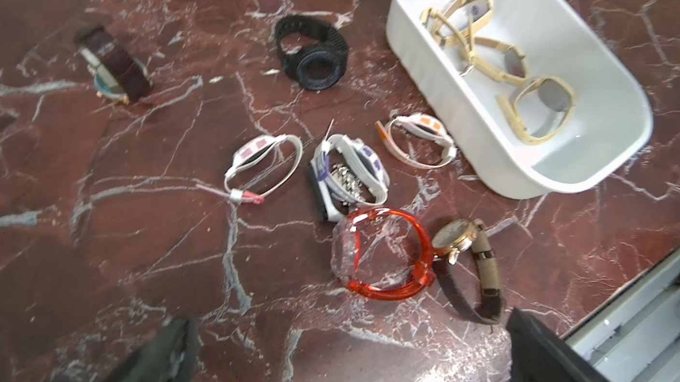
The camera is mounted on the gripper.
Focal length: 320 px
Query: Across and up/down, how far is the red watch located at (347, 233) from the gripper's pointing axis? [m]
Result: left 0.003 meters, then down 0.065 meters
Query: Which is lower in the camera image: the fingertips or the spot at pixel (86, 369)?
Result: the spot at pixel (86, 369)
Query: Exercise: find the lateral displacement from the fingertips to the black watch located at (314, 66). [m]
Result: left 0.032 meters
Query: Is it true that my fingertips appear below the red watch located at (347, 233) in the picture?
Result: yes
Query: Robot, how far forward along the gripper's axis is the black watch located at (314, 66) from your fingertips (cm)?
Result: 22.0 centimeters
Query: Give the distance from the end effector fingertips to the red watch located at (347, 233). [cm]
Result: 13.0 centimeters
